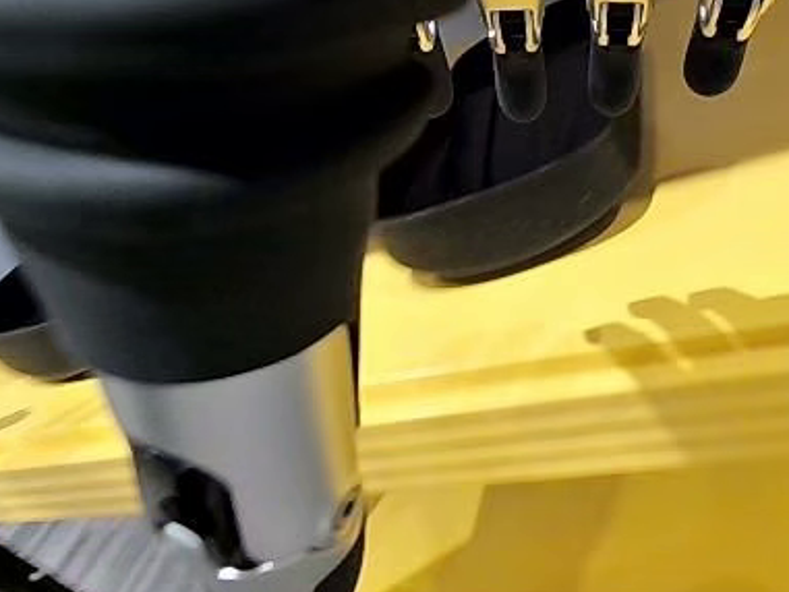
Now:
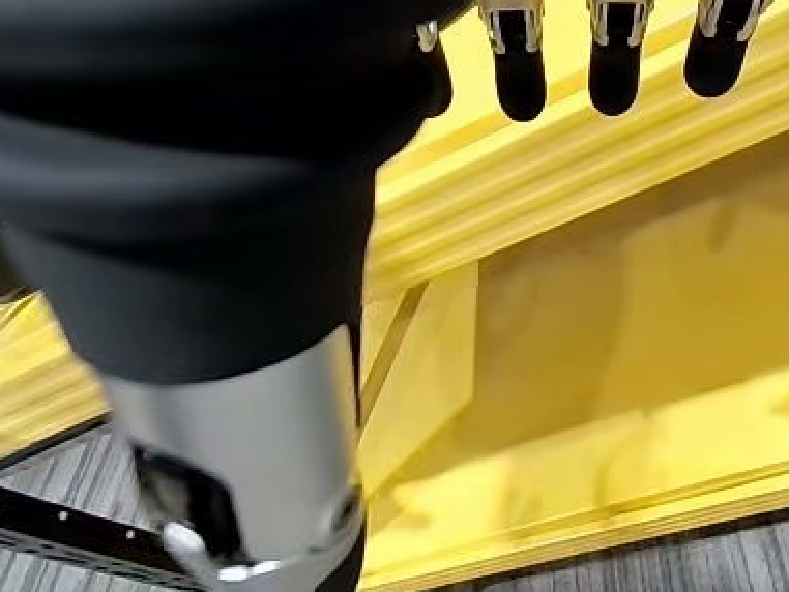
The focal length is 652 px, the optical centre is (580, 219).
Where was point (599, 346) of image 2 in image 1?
[616, 522]
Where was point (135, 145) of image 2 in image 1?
on the gripper
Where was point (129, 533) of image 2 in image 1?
out of view
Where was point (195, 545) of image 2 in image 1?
on the gripper
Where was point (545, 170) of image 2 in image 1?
[638, 418]
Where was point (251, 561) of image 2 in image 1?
on the gripper
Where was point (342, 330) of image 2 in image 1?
on the gripper
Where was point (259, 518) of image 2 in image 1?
on the gripper
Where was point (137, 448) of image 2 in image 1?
on the gripper
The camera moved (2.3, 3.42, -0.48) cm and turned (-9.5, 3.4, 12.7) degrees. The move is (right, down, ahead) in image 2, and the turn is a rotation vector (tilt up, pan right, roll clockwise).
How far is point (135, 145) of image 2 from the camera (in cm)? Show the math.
In image 1: it moves with the camera, so can't triangulate
Depth by eye ≈ 4.8 cm
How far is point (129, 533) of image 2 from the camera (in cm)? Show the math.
In image 1: out of view, so can't triangulate
Depth by eye ≈ 48.3 cm
